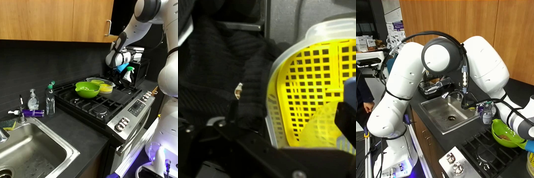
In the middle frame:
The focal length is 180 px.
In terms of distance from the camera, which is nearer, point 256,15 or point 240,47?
point 240,47

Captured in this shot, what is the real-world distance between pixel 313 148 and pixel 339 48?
133mm

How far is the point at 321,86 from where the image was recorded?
0.737ft

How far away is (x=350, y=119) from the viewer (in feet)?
0.47

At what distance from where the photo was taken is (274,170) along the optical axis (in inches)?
2.82

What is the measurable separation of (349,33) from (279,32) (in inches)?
4.44

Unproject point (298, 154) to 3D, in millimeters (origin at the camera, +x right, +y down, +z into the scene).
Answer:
(16, 33, 92)

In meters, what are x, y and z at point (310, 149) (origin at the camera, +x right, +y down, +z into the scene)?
(0.023, 0.032, 0.098)

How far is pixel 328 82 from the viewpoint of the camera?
0.724 feet

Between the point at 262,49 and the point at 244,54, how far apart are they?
2.8cm

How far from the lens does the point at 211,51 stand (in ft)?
0.82

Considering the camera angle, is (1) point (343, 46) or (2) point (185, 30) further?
(2) point (185, 30)

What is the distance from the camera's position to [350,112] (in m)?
0.14

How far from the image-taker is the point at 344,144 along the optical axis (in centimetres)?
20.2

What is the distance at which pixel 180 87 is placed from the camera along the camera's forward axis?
0.32 metres

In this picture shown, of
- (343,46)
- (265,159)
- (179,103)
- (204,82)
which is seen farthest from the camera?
(179,103)

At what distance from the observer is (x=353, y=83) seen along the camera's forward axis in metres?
0.16

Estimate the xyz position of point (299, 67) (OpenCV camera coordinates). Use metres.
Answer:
(0.039, -0.026, 0.221)

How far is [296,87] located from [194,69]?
158 millimetres

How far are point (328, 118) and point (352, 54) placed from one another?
0.07 m

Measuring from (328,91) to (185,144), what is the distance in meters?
0.18

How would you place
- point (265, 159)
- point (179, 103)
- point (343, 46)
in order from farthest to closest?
point (179, 103), point (343, 46), point (265, 159)

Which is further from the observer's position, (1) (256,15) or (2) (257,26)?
(1) (256,15)
